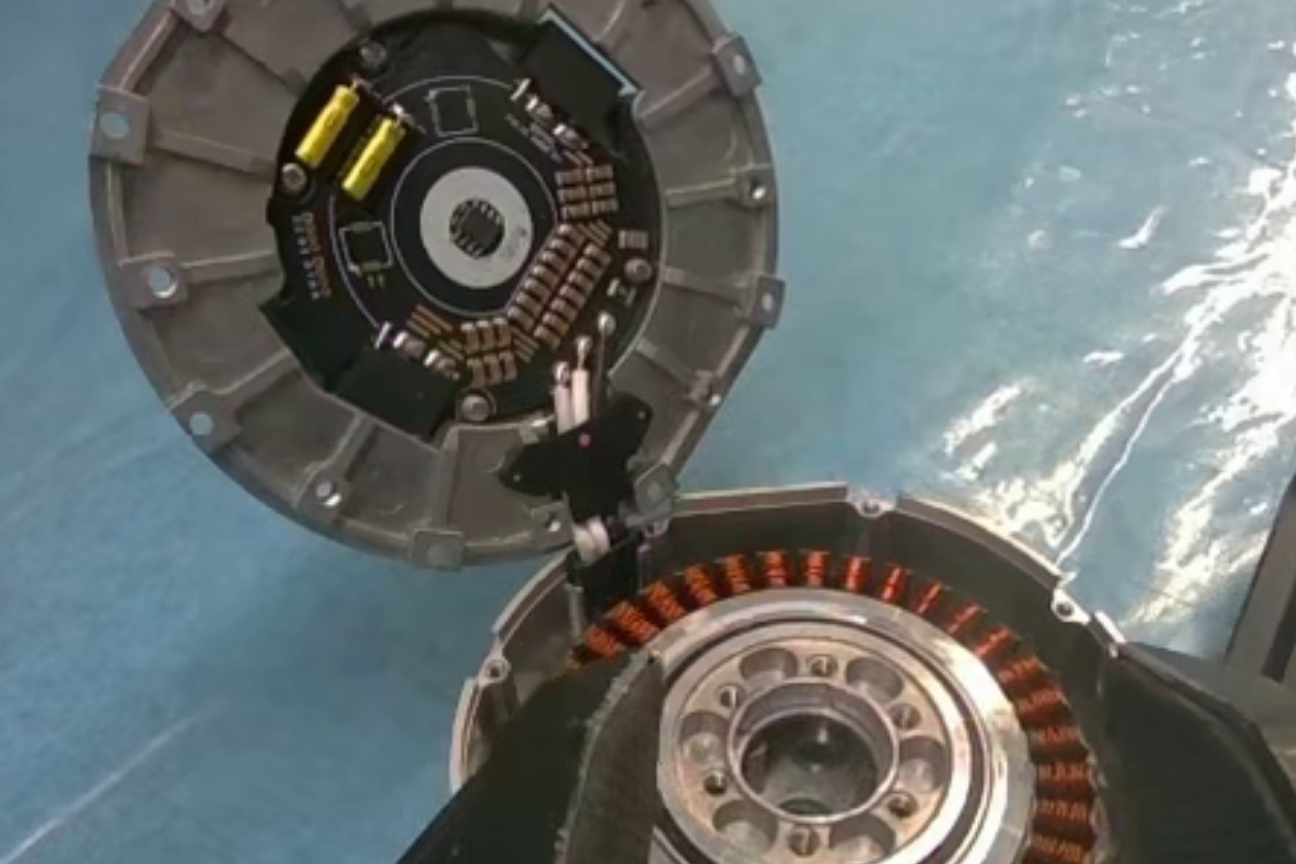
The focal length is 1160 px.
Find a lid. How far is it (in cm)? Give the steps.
Pixel: (433, 129)
Endpoints: (94, 220), (774, 220)
Span in pixels = 774 - 94 = 680 px
Physical span ≈ 9.1 cm
Depth = focal length * physical span / span in pixels = 1160 * 9.1 / 680 = 15.5 cm
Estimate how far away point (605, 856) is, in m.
0.081
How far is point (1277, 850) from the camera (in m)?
0.069
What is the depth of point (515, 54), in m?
0.152
